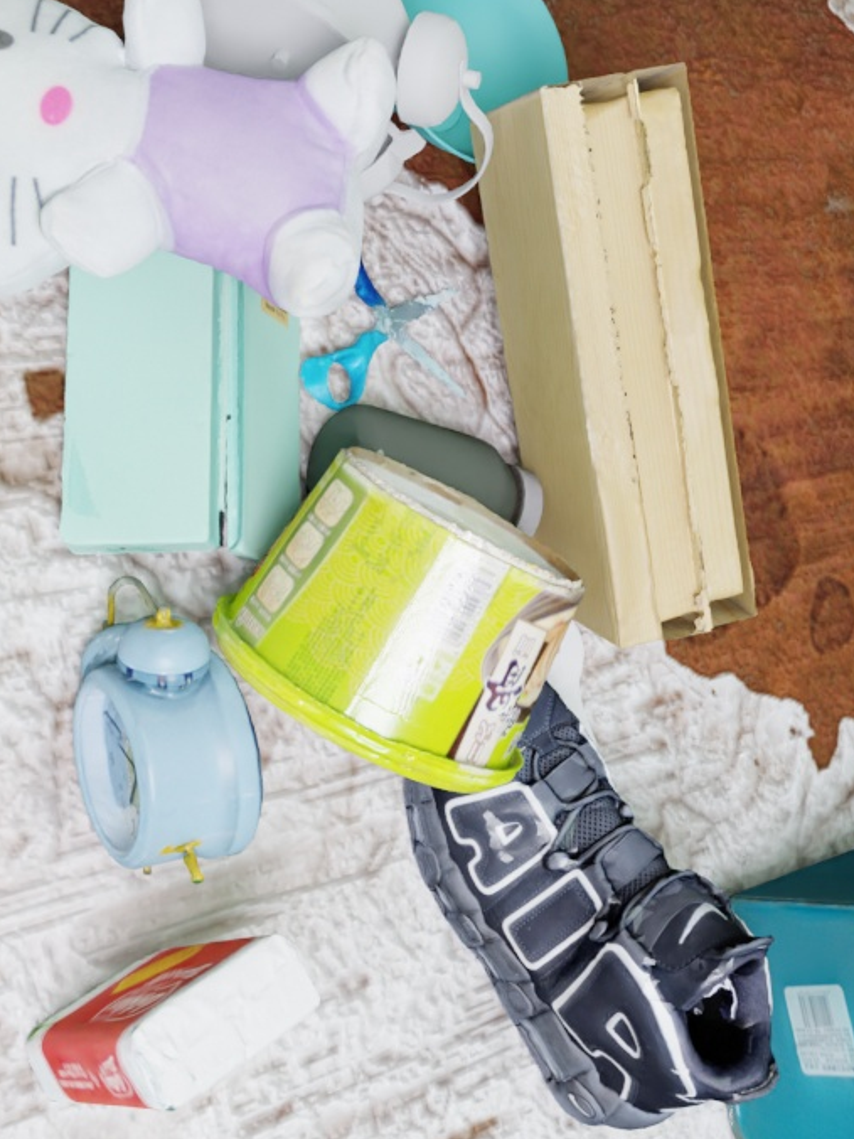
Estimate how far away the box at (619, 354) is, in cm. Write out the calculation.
Edges: (575, 81), (649, 641)
Physical span across the view ≈ 26.8 cm
Span in pixels = √((649 − 575)² + (641 − 81)²) = 565 px
Focal length ≈ 1550 px
Depth = focal length × physical span ÷ span in pixels = 1550 × 26.8 ÷ 565 = 73.5 cm
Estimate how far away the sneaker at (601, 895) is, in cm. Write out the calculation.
Edges: (529, 716), (770, 1085)
Physical span across the view ≈ 20.3 cm
Span in pixels = √((770 − 529)² + (1085 − 716)²) = 441 px
Depth = focal length × physical span ÷ span in pixels = 1550 × 20.3 ÷ 441 = 71.3 cm
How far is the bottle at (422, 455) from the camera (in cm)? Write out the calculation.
Edges: (311, 444), (543, 495)
Physical span across the view ≈ 11.3 cm
Span in pixels = √((543 − 311)² + (495 − 444)²) = 238 px
Depth = focal length × physical span ÷ span in pixels = 1550 × 11.3 ÷ 238 = 73.6 cm
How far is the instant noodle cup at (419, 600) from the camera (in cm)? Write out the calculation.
Edges: (218, 600), (516, 773)
Physical span across the view ≈ 14.5 cm
Span in pixels = √((516 − 218)² + (773 − 600)²) = 345 px
Depth = focal length × physical span ÷ span in pixels = 1550 × 14.5 ÷ 345 = 65.1 cm
